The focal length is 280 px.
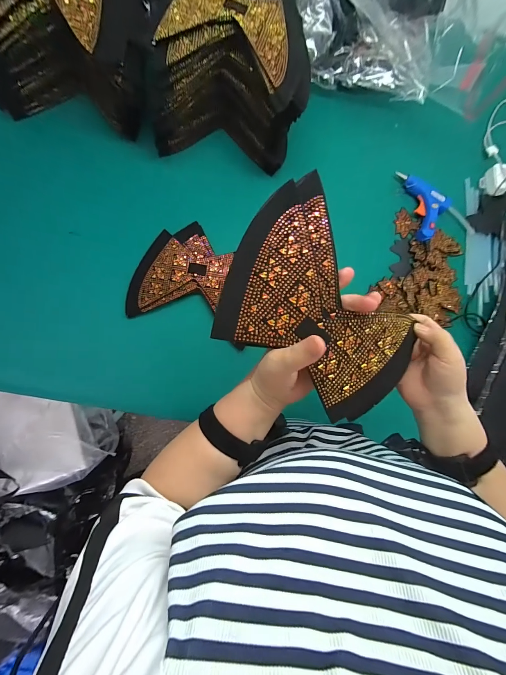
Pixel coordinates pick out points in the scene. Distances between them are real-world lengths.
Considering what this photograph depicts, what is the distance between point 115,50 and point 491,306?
0.750 m

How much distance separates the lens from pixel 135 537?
0.227 metres

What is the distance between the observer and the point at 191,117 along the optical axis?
0.480 metres

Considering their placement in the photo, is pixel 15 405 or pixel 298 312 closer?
pixel 298 312

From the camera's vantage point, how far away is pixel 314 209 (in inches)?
10.29

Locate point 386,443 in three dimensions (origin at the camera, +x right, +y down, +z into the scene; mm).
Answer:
(162, 129, 340)

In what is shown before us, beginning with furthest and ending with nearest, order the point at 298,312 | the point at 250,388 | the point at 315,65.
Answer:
the point at 315,65 → the point at 250,388 → the point at 298,312

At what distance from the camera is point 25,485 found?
731mm

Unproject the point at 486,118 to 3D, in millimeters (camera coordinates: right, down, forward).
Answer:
(481, -450, 575)

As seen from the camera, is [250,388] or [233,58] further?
[233,58]

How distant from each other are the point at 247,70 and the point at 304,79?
87 millimetres

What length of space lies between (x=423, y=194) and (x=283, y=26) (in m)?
0.360

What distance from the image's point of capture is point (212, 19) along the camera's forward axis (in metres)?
0.378

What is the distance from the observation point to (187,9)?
1.229 ft

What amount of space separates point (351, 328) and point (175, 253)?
35.8 cm

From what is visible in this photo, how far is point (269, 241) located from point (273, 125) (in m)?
0.315

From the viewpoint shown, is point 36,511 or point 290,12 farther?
point 36,511

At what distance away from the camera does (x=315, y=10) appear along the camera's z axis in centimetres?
42.4

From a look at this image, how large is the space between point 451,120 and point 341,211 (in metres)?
0.297

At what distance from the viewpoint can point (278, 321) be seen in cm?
25.4

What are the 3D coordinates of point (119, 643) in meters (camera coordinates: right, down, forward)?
(-0.072, 0.166, 0.152)

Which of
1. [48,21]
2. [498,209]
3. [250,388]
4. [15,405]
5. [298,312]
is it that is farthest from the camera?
[15,405]

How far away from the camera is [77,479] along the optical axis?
77.3 cm
